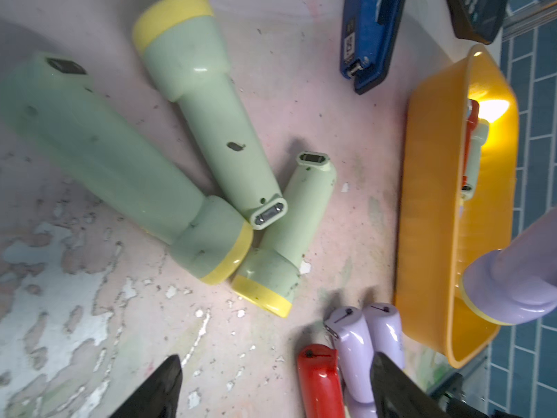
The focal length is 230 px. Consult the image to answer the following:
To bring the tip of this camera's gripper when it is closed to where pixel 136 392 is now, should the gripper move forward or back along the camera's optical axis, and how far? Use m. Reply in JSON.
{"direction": "back", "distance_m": 0.022}

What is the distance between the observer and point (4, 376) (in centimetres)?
10.7

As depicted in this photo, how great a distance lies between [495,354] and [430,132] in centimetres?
65.0

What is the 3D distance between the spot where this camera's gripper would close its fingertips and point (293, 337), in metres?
0.136

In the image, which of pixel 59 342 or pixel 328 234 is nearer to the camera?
pixel 59 342

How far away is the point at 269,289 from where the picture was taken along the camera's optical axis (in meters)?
0.147

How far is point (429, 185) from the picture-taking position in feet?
0.904

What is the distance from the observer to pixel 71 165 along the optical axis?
10.1 centimetres

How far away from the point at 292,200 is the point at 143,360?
0.456ft

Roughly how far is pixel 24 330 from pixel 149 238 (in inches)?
2.72

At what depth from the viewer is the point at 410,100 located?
31.1 cm

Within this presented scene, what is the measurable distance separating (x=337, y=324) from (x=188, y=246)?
0.171m

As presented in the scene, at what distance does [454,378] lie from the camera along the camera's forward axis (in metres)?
0.454

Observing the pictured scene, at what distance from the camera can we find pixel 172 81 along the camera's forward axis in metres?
0.125

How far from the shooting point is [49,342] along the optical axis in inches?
4.61

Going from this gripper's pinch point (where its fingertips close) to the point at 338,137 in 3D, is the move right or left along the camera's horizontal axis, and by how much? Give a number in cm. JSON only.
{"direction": "right", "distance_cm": 6.3}

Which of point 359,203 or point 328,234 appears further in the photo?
point 359,203

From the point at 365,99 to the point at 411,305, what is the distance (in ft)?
0.774

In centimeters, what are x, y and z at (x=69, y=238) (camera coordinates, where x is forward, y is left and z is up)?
(12.3, 11.1, -1.5)

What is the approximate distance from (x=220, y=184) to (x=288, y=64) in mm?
122

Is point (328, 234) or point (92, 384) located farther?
point (328, 234)

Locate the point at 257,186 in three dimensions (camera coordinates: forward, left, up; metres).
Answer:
(0.150, 0.014, 0.012)

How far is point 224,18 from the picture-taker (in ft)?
0.567

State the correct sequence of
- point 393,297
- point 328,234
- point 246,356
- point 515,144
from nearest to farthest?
point 246,356, point 328,234, point 393,297, point 515,144

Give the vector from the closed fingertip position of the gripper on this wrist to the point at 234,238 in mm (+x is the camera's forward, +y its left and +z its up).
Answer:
(39, 24, 40)

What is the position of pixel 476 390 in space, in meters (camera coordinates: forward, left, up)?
(0.566, -0.498, -0.425)

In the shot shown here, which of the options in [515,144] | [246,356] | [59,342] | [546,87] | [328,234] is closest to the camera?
[59,342]
